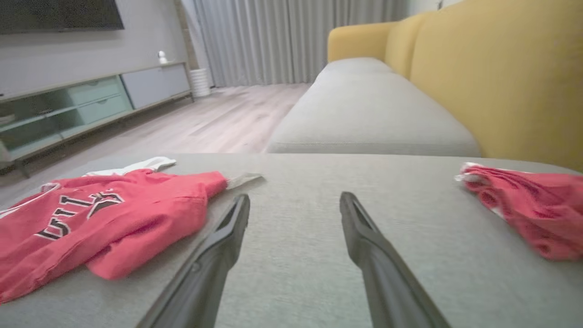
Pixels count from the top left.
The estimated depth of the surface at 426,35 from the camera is 1.080 m.
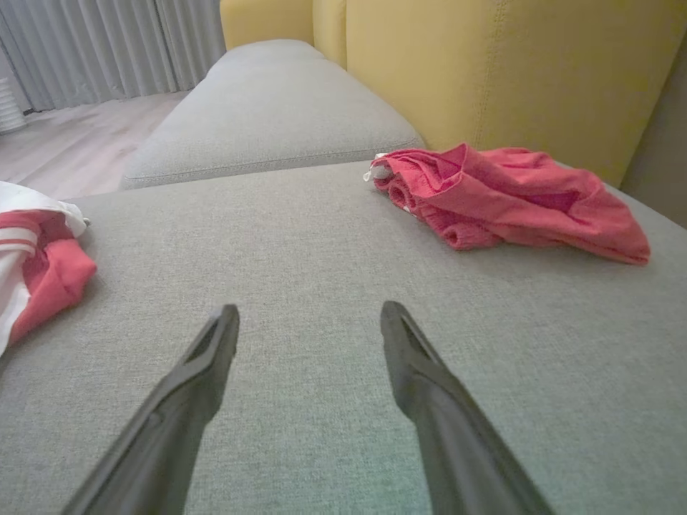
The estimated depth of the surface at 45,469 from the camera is 0.137 m.
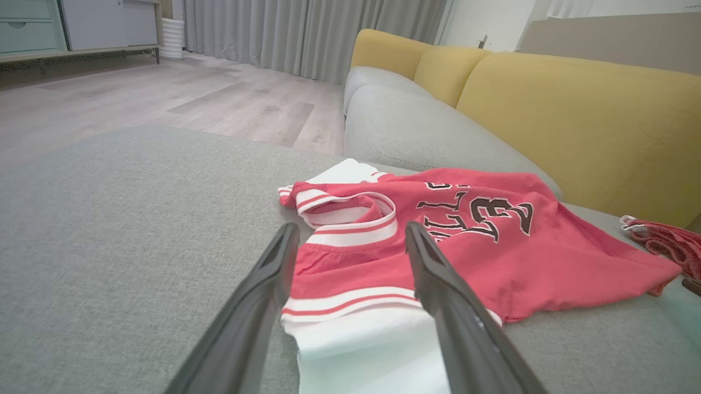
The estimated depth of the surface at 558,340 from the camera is 0.206 m.
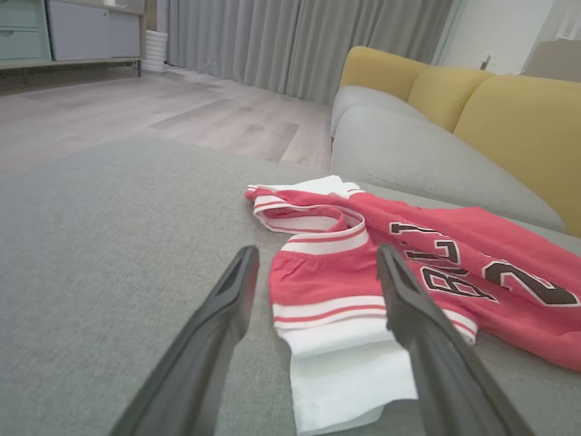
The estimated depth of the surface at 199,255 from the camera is 0.252 m.
